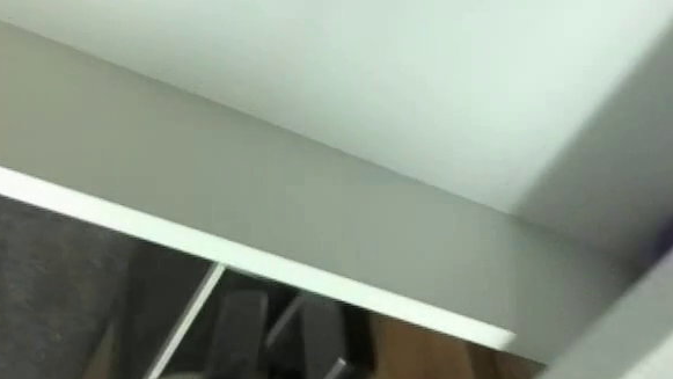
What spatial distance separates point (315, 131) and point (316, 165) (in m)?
0.020

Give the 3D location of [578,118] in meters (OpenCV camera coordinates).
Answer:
(0.125, -0.036, 0.442)

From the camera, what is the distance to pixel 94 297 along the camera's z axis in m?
1.602

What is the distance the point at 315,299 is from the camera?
590mm

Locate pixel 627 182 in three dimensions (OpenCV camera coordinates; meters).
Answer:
(0.160, -0.004, 0.469)

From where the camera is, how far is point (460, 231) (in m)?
0.448

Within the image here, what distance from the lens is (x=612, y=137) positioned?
45.1 cm

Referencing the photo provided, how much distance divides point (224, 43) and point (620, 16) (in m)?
0.187

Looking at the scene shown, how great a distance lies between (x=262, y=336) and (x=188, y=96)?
287mm

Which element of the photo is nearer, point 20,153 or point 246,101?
point 20,153

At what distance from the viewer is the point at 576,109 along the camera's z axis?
1.441ft

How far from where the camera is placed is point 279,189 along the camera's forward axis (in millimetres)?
398

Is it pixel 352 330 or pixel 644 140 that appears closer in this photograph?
pixel 644 140

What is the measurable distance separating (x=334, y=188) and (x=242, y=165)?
50 mm

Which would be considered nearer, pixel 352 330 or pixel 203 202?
pixel 203 202

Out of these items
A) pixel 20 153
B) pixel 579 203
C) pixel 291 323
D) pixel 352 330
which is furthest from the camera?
pixel 291 323

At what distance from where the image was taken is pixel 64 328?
1.649m

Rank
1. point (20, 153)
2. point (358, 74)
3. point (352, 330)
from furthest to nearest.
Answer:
point (352, 330), point (358, 74), point (20, 153)

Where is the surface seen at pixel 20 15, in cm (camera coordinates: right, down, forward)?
(-14.2, -7.8, 38.2)

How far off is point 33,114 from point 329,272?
14.2 centimetres

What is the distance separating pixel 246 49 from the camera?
1.319 ft

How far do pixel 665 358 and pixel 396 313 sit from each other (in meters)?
0.122

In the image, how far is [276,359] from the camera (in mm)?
619
